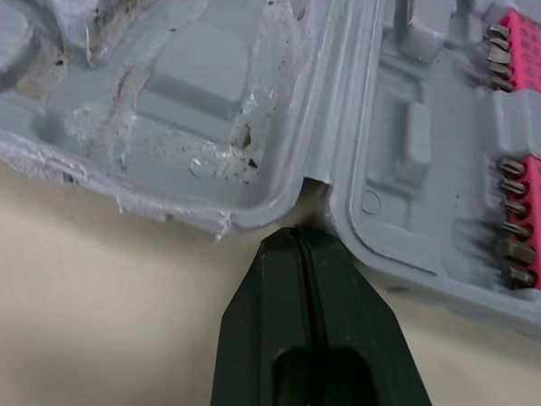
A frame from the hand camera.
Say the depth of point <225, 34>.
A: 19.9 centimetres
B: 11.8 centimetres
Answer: B: 11.8 centimetres
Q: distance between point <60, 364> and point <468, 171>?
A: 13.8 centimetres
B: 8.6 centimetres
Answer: A: 13.8 centimetres
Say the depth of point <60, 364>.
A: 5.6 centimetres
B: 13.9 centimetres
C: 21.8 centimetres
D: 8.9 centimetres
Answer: D: 8.9 centimetres
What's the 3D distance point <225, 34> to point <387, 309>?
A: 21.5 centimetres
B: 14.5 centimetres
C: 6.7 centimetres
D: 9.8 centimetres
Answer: D: 9.8 centimetres
